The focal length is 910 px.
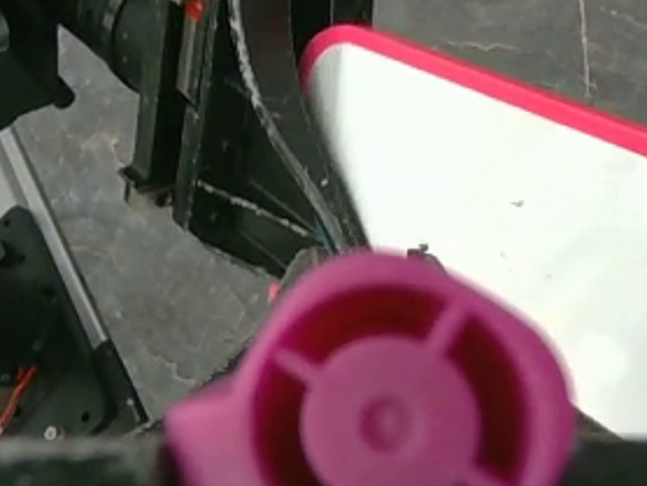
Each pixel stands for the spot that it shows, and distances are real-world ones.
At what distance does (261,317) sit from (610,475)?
471mm

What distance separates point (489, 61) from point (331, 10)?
214 millimetres

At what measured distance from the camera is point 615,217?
23.5 centimetres

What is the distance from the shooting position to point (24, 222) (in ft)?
2.092

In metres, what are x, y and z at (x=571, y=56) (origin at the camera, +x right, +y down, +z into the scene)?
(0.128, -0.096, 0.458)

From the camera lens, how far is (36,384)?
557mm

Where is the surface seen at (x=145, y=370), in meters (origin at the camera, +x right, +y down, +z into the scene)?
(-0.101, 0.072, 0.536)

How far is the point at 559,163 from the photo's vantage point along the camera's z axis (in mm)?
243

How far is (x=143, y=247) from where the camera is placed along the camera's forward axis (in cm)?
57.7

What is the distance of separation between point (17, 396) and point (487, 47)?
1.116 ft

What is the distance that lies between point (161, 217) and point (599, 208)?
1.253 ft

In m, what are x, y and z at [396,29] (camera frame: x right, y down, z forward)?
(0.044, -0.127, 0.531)

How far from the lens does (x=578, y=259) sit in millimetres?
246

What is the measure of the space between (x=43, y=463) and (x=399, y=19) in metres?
0.520

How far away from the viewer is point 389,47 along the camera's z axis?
277 millimetres

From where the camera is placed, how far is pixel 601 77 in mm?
443

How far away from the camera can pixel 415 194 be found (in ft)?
0.915
